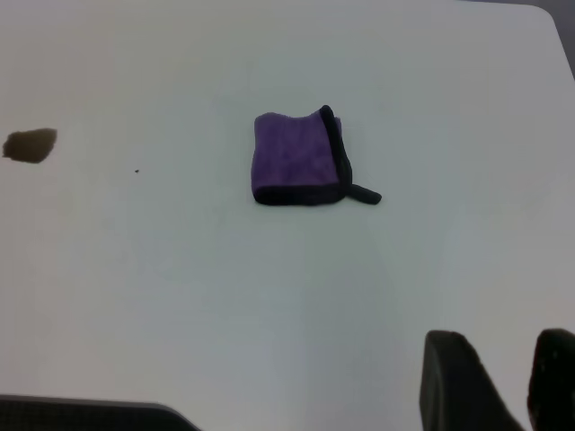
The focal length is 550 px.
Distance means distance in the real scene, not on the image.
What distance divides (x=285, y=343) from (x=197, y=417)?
9.7 centimetres

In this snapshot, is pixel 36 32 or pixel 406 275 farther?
pixel 36 32

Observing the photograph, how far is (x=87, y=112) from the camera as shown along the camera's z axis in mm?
632

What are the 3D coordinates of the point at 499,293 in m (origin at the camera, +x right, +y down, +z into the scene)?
(0.206, 0.070, 0.524)

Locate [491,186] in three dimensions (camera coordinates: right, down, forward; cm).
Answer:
(22.5, -3.6, 59.2)

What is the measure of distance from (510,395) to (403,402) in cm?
9.3

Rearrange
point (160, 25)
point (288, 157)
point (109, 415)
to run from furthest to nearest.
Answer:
point (160, 25), point (288, 157), point (109, 415)

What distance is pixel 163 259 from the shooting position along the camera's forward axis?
1.749 ft

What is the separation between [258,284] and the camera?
0.522 metres

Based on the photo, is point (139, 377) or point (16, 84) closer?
point (139, 377)

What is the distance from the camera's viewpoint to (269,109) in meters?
0.644

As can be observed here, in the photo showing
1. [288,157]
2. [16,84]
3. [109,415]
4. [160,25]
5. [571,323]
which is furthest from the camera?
[160,25]

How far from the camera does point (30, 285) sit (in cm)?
51.5

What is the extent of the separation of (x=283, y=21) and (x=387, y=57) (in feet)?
0.487

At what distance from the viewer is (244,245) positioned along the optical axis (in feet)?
1.786

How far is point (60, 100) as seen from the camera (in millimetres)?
641

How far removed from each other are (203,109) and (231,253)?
7.76 inches

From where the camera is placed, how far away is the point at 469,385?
0.098m

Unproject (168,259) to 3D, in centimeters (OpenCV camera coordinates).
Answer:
(-11.1, 3.9, 53.3)

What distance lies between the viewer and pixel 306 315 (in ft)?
1.661

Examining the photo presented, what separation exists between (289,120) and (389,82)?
147 mm

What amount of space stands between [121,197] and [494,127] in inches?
16.81

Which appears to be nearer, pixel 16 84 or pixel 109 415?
pixel 109 415
